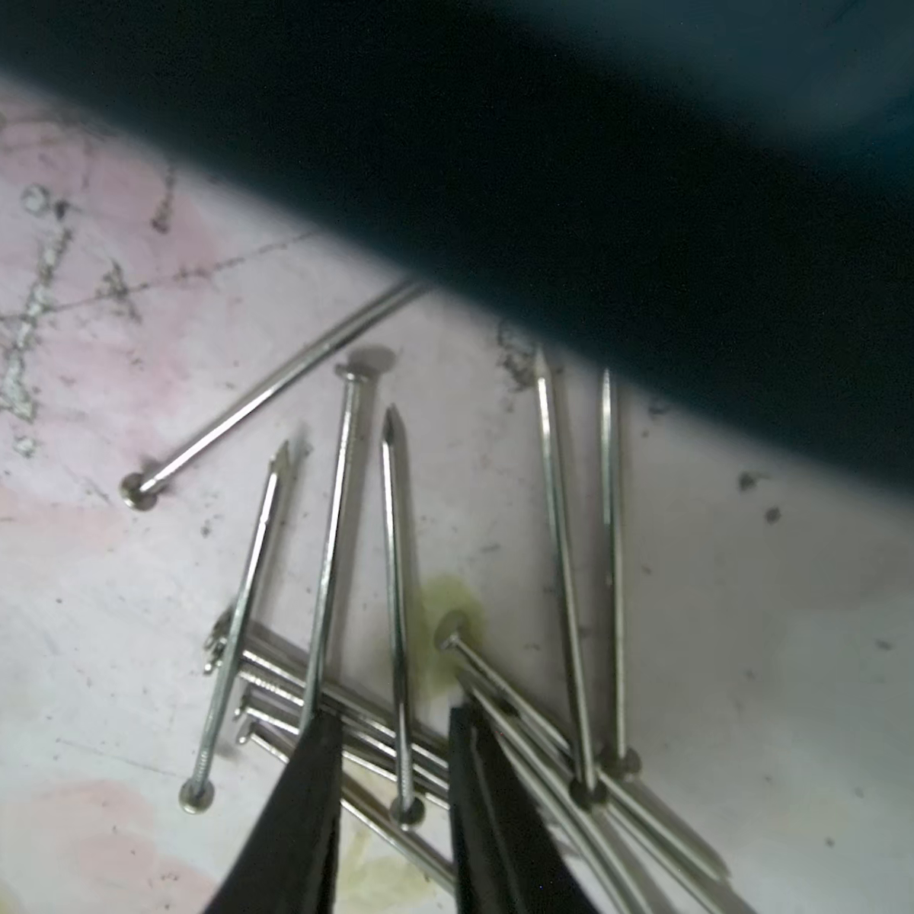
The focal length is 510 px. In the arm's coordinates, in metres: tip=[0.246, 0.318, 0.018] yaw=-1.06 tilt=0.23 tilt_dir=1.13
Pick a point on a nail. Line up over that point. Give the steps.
Nail: at (140, 487)
Going straight down, the gripper lands at: (396, 718)
Error right in the picture ~ -0.049 m
Error up in the picture ~ 0.042 m
Picture right, in the arm's axes = (cos(yaw), sin(yaw)) = (cos(-1.06), sin(-1.06)) = (0.489, -0.872)
Picture up, in the arm's axes = (-sin(yaw), cos(yaw)) = (0.872, 0.489)
Move = error right * picture right + error up * picture up = -0.049 * (0.489, -0.872) + 0.042 * (0.872, 0.489) = (0.013, 0.063) m
Goal = tip + move = (0.246, 0.318) + (0.013, 0.063) = (0.259, 0.381) m
Length of the move = sqrt(0.013**2 + 0.063**2) = 0.064 m
Lined up before moving (within 0.02 m)? 0.064 >= 0.02, so no
